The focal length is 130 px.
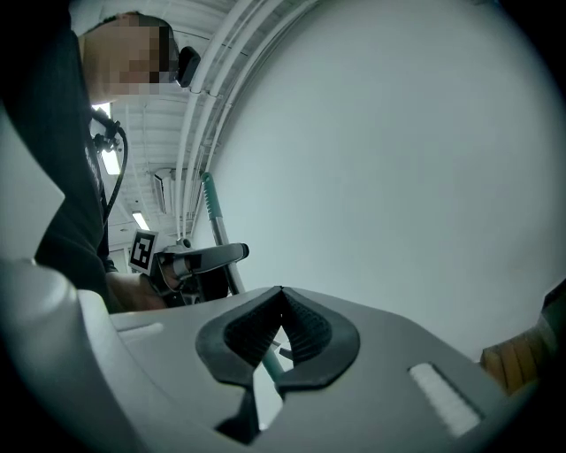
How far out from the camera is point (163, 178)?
1.481 meters

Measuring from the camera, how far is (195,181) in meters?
1.863

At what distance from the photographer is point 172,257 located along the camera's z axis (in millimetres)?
156

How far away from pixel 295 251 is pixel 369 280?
0.437 m

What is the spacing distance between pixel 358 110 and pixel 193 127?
1692mm

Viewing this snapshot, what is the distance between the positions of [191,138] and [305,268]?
1906 mm

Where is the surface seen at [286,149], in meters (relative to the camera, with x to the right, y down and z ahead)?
(0.016, -0.446, 0.765)

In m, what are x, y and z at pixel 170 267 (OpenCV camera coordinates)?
(-0.163, 0.065, 0.154)

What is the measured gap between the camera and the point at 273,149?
83.6cm

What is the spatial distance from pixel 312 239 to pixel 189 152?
6.115 ft

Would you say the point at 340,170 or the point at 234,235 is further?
the point at 234,235

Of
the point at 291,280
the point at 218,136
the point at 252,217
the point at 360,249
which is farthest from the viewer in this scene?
the point at 218,136

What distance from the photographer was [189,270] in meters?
0.161

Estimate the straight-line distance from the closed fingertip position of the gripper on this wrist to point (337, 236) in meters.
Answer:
0.576

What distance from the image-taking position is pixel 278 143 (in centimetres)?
80.2

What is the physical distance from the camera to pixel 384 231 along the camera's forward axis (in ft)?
1.517

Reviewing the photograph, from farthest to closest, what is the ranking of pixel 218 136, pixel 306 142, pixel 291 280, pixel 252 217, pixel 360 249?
pixel 218 136, pixel 252 217, pixel 291 280, pixel 306 142, pixel 360 249

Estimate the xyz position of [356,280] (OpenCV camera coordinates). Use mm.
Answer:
(348, 273, 561)

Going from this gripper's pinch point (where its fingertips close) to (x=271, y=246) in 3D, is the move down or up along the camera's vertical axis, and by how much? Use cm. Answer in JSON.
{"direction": "down", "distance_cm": 12.5}

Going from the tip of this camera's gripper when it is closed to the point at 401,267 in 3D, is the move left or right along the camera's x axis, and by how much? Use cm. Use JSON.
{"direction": "right", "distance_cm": 47.9}

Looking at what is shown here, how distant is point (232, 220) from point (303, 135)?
3.633 feet

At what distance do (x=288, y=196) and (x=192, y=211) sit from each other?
2.738m

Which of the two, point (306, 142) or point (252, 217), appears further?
point (252, 217)

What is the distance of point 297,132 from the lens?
0.687 metres

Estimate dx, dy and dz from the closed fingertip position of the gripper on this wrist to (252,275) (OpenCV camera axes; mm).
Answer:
(-304, 482, 1171)

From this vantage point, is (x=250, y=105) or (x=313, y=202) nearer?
(x=313, y=202)

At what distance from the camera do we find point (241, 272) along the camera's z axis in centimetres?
145.3
